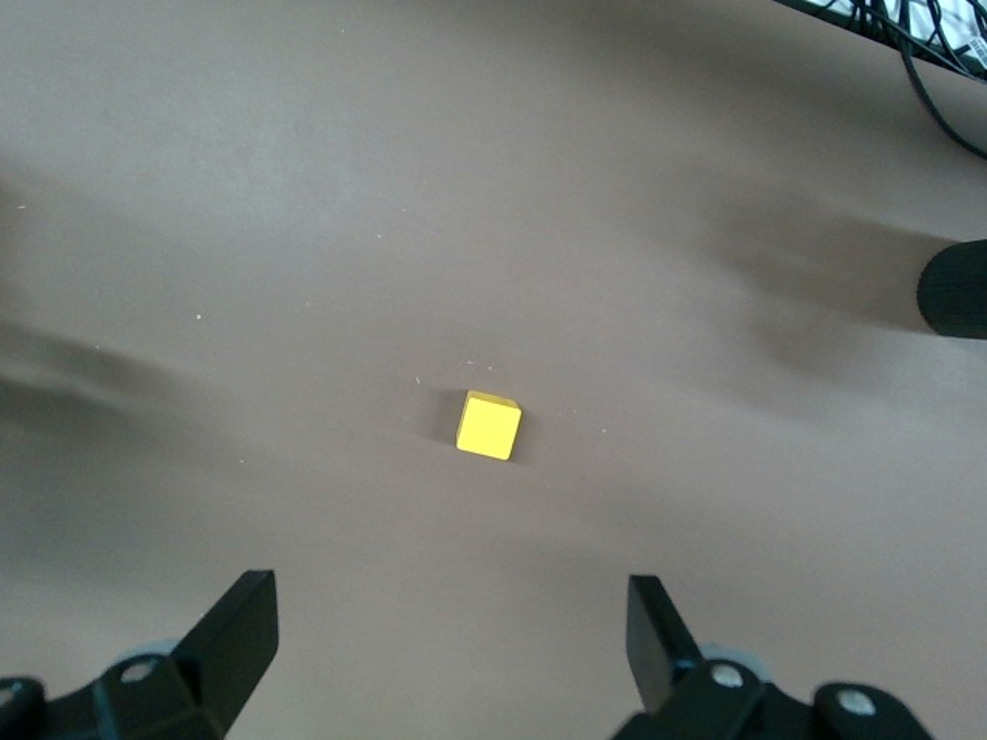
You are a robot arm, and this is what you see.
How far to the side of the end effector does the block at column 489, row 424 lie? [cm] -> Right by 0.7 cm
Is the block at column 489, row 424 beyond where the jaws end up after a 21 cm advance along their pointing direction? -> Yes
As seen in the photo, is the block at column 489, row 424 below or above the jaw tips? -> Above
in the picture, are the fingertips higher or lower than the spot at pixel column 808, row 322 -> Lower
